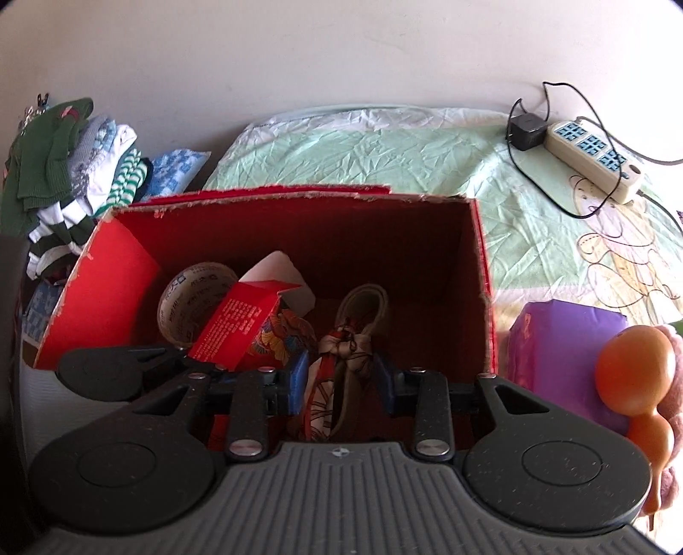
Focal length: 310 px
Question: Which object lies further away from the lens, the spot at (478, 106) or the spot at (309, 312)?
Answer: spot at (478, 106)

Question: Calculate the distance from the spot at (86, 273) to the spot at (309, 312). Report lengths in inches. No need to be exact. Digits only.
Answer: 8

Question: Please tell me the depth of the spot at (307, 90) as seen from the camera. Report lengths in inches. No need to be exact. Digits only.
Answer: 18

Question: If I'm looking through this camera, how far away is the spot at (425, 53)? Report lengths in inches. No need to be exact. Digits only.
Answer: 15

Question: I want to know how far the spot at (199, 266) is from the camera. Report lengths in inches. No need to be exact. Digits only.
Answer: 10

Question: In terms of distance from the camera, does the spot at (86, 273) exceed the spot at (304, 58)? True or false?
Answer: False.

